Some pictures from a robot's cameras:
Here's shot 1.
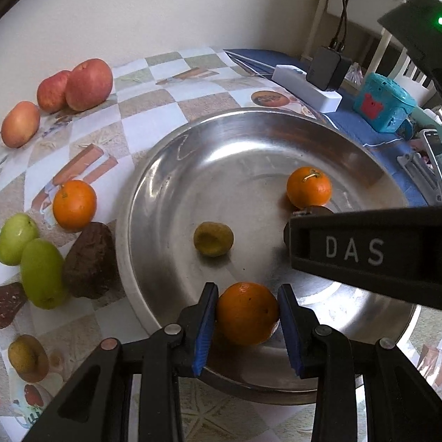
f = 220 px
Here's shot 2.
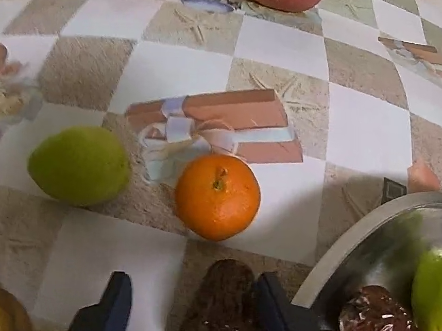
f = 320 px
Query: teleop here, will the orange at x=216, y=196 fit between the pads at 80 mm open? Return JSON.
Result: {"estimate": true}
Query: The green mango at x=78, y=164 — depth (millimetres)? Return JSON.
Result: {"estimate_mm": 133}
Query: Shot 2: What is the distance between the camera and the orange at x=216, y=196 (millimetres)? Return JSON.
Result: {"estimate_mm": 132}
